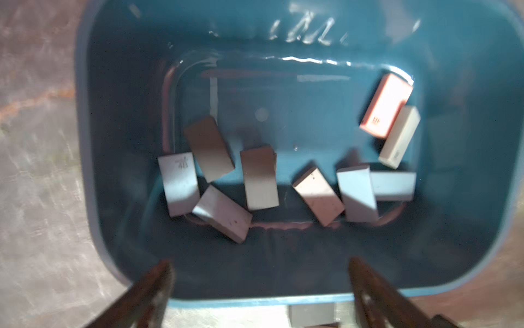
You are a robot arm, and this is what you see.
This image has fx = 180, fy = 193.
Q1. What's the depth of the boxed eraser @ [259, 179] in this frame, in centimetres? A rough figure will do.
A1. 14 cm

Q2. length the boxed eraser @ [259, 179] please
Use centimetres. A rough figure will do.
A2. 4 cm

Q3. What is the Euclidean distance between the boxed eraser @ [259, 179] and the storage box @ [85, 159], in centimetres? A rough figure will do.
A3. 10 cm

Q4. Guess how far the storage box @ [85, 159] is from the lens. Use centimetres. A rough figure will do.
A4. 9 cm

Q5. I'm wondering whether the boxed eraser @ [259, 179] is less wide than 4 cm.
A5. yes

